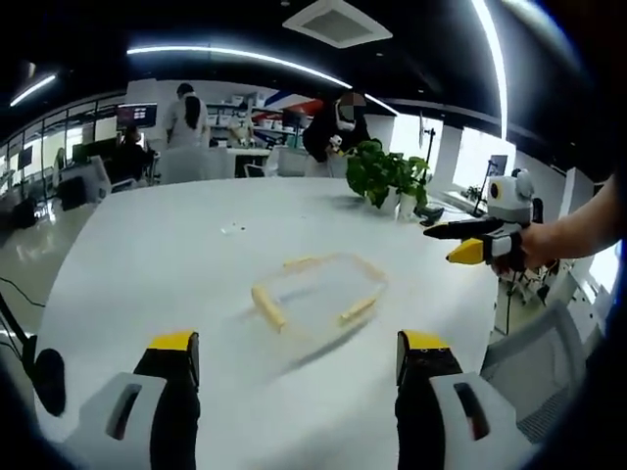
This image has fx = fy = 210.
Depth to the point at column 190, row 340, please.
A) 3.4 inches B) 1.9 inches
A)
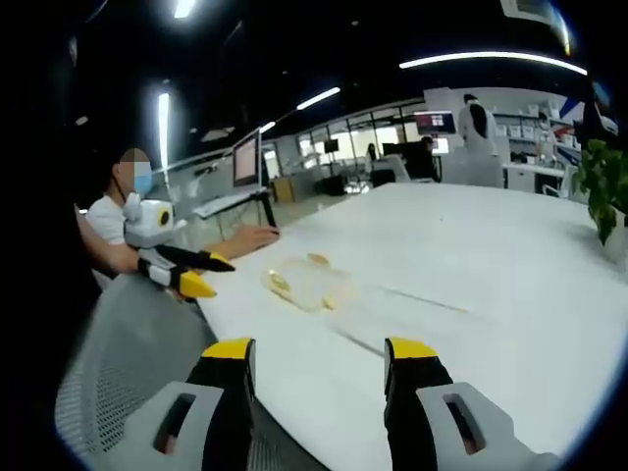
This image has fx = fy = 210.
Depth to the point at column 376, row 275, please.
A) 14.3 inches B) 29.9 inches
A)
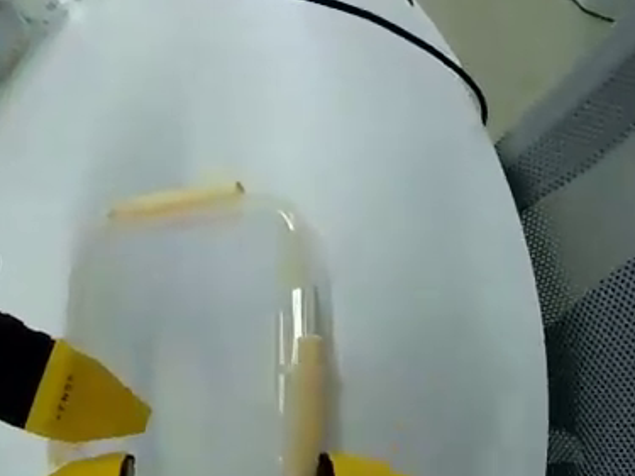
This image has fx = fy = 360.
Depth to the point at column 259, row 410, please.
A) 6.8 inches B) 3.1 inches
A)
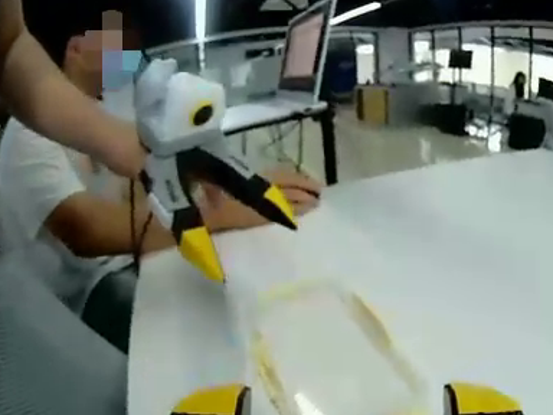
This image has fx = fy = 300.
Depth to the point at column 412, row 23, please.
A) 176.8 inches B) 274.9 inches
A)
